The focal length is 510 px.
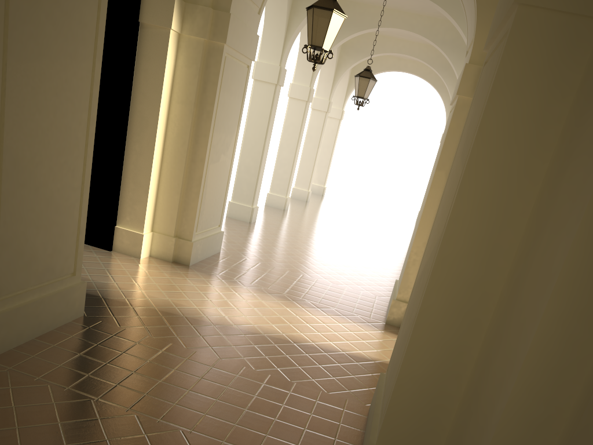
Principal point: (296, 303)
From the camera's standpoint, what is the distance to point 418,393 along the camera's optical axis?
3814mm

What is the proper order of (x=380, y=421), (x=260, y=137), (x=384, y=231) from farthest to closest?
(x=384, y=231)
(x=260, y=137)
(x=380, y=421)

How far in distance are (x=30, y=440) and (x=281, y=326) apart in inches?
152

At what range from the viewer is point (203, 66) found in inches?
312

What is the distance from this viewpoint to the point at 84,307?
6.22 meters

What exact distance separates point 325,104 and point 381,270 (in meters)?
10.5

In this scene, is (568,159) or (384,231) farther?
(384,231)

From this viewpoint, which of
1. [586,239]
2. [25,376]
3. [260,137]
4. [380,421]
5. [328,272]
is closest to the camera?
[586,239]

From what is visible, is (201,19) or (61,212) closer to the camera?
(61,212)

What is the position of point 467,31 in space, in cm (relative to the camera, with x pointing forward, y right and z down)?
(814, 275, -436)

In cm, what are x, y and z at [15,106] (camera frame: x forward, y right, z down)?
(421, -233, -163)

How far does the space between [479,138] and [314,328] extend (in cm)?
442

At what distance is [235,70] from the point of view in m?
8.49

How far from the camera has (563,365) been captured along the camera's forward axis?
100 inches

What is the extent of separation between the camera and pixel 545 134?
3176mm

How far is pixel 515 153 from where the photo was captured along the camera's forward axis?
10.6ft

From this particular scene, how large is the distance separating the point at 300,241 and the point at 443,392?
9.53 meters

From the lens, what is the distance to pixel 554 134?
10.4ft

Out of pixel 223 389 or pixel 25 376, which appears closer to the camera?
pixel 25 376

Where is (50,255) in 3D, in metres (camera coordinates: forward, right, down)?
(5.18, -2.52, -0.49)

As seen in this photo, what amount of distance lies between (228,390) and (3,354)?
2.15 meters

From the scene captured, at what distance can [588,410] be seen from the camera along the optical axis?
235 centimetres

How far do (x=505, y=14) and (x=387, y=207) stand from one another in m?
23.8
